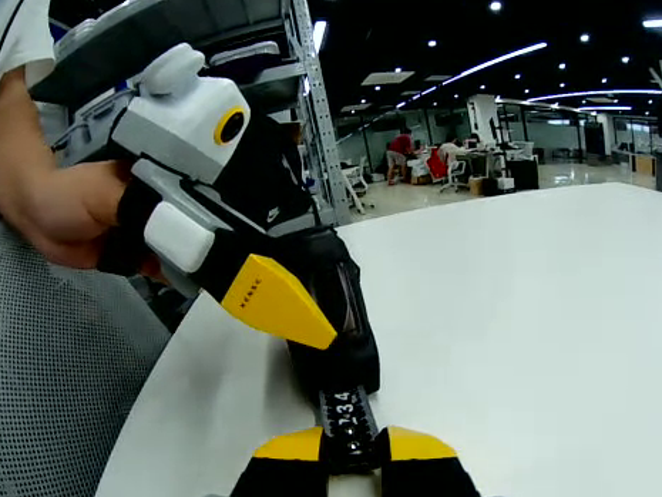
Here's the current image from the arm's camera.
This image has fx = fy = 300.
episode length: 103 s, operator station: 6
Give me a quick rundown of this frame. A yellow-tipped gripper is at the end of a numbered strip coming out of a black object on a white table, while a person holds a second gripper device on the left and an office space stretches out behind.
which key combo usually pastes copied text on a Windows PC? Ctrl+V
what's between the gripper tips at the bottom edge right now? The gripper is at the end of a dark strip printed with white numbers, which looks like a tape measure blade.
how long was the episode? The episode was 103 s long.
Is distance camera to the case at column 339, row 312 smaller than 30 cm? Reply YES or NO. YES
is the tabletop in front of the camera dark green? No, the tabletop is white.
